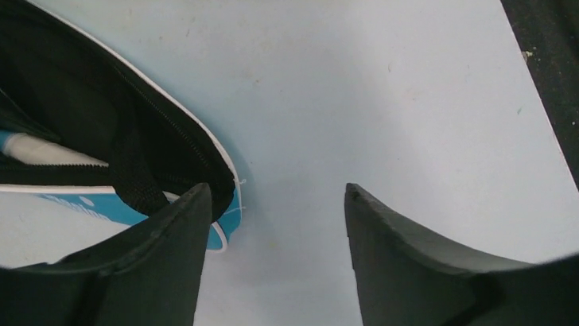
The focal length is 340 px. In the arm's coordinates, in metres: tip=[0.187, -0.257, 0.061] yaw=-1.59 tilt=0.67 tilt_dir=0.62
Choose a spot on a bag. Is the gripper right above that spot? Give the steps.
Bag: pixel (37, 82)
Where the gripper would land: (317, 151)
Offset right in the picture: about -0.207 m
Offset up in the picture: about 0.029 m
Picture right, in the arm's axes = (cos(yaw), sin(yaw)) = (cos(-1.59), sin(-1.59)) = (-0.019, -1.000)
Picture up, in the arm's axes = (-sin(yaw), cos(yaw)) = (1.000, -0.019)
Move = offset right * picture right + offset up * picture up = -0.207 * (-0.019, -1.000) + 0.029 * (1.000, -0.019) = (0.033, 0.206) m
Target = tip + move = (0.187, -0.257) + (0.033, 0.206) = (0.220, -0.051) m
Length of the move = sqrt(0.033^2 + 0.206^2) = 0.209 m
Lined up (within 0.02 m)? 0.209 >= 0.02, so no
